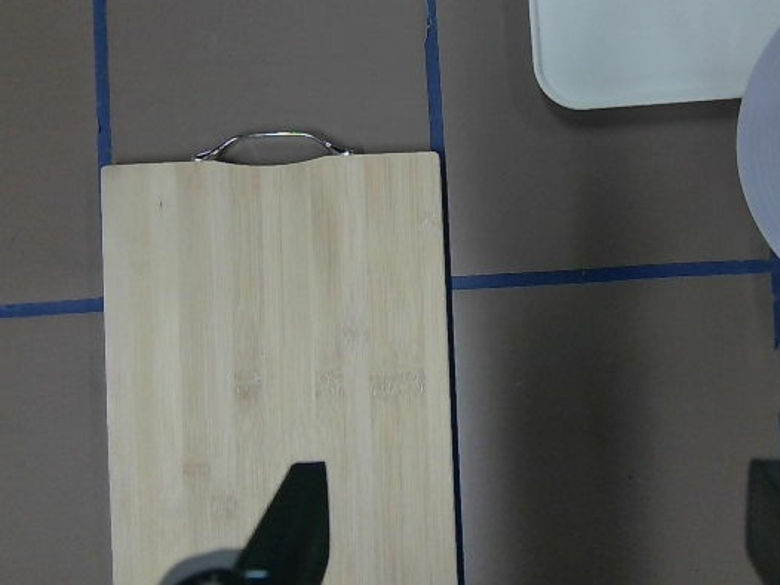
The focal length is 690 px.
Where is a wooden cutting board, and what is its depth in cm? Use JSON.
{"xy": [278, 321], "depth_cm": 48.3}
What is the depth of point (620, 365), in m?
0.491
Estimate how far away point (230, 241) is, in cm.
48.5
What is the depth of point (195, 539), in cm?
48.0
